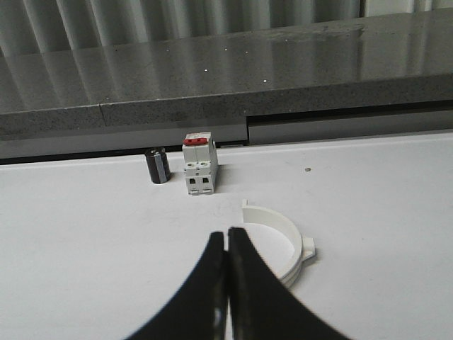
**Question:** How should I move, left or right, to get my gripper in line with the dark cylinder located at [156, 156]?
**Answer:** left

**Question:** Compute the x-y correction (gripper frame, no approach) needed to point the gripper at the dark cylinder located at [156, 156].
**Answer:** left: 0.100 metres and down: 0.093 metres

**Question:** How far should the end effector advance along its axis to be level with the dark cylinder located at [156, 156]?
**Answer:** about 0.361 metres

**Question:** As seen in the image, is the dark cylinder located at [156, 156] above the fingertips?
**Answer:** yes

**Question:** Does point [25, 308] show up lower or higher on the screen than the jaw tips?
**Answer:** lower

